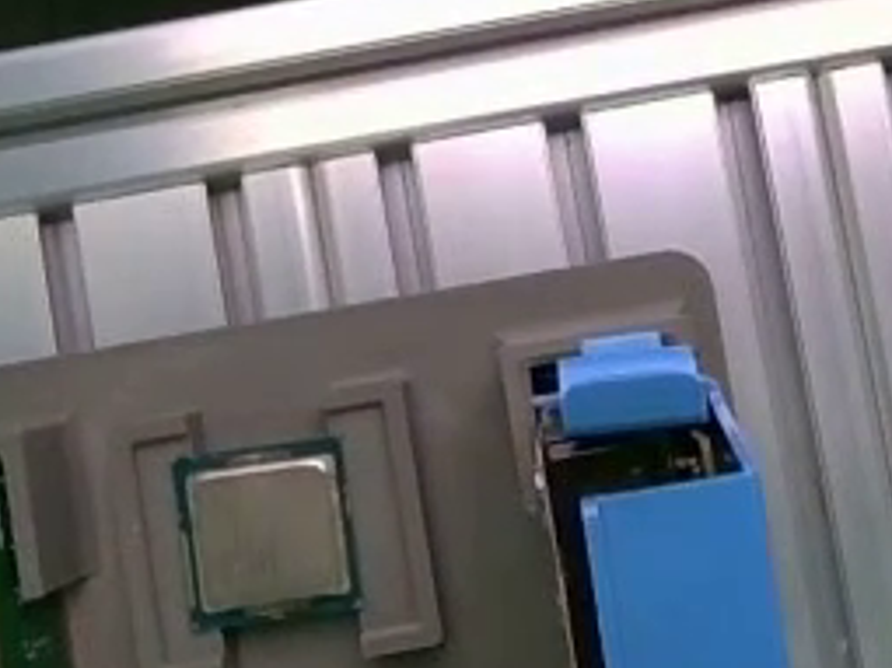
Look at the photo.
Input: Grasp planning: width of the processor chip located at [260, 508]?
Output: 3.4 centimeters
